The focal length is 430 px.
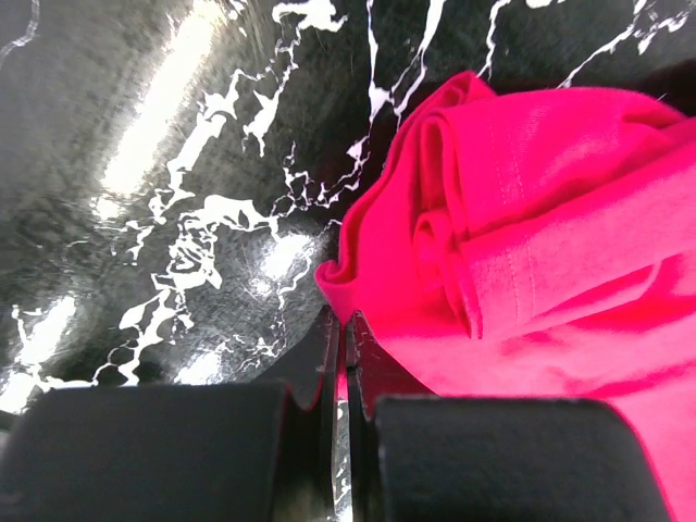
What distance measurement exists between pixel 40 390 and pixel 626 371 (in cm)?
27.5

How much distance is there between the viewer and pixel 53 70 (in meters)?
0.139

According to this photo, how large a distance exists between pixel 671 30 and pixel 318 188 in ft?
0.467

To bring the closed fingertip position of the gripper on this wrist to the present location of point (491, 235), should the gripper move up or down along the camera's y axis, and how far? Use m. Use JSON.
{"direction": "up", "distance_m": 0.029}

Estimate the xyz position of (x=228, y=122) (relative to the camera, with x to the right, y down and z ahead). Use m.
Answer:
(-0.044, -0.052, 0.153)

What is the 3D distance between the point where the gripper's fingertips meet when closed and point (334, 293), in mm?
18

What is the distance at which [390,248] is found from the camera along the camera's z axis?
0.565 feet

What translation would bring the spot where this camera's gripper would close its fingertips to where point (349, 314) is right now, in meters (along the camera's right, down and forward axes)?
(0.002, 0.000, 0.019)

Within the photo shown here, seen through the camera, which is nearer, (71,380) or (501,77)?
(501,77)

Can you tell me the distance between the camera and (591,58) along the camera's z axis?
0.155 meters

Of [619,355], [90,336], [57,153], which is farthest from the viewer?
[619,355]

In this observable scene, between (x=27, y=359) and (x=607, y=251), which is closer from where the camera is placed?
(x=607, y=251)

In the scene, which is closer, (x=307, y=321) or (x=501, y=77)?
(x=307, y=321)

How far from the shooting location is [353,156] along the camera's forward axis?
163 mm

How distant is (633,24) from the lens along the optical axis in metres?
0.152

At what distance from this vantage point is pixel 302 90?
150mm

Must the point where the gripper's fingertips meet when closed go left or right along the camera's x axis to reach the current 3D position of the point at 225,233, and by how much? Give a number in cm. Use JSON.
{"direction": "left", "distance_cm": 4.9}

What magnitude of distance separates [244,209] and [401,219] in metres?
0.063

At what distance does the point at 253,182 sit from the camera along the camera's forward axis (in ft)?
0.538

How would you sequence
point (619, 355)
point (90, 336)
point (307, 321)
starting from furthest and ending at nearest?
1. point (619, 355)
2. point (90, 336)
3. point (307, 321)

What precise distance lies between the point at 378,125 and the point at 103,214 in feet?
0.366

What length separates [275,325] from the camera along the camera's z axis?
0.197 metres

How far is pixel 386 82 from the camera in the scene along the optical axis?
0.152m

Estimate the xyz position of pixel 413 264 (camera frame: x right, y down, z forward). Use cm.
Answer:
(2.6, 0.0, 17.4)

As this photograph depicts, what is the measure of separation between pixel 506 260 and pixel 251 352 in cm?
12.5

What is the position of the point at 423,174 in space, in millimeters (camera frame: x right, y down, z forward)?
(29, -35, 164)
